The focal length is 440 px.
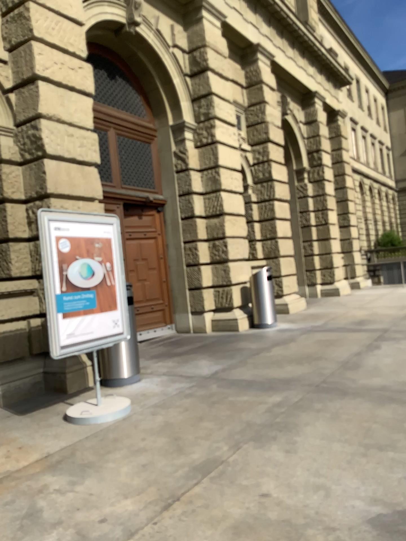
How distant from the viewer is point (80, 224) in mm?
4543

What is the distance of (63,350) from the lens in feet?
14.1

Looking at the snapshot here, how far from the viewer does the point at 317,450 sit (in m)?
3.12

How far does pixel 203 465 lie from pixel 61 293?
7.08 ft

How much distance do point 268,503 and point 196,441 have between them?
1.06m

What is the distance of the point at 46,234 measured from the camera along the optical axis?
13.7 feet

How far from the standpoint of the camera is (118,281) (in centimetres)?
495

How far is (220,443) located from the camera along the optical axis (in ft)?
11.2

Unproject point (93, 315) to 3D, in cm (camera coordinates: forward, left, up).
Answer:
(462, 113, -52)

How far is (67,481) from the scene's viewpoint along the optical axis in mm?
3033

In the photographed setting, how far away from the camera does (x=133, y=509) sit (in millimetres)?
2598

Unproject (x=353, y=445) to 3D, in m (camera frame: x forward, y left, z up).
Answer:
(3.13, -1.06, -1.28)

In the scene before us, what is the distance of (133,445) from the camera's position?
11.7ft

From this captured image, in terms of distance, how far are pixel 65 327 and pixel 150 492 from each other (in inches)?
78.3

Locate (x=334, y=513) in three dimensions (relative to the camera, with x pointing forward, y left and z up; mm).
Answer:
(2365, -703, -1326)
